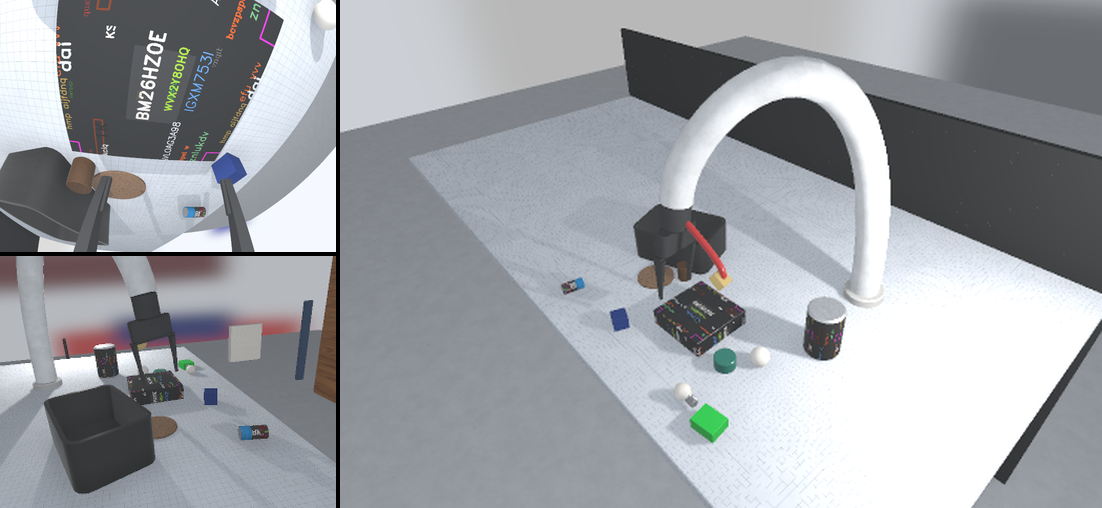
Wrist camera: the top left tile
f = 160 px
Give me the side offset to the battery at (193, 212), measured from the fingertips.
right by 2.3 inches
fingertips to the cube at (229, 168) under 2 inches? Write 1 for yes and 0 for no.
0
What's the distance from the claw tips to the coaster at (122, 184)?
about 5.6 inches
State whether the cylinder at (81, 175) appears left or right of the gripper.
left
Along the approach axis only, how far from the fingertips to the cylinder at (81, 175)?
about 1.0 inches
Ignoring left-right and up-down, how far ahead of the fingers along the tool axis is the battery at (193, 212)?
about 2.3 inches
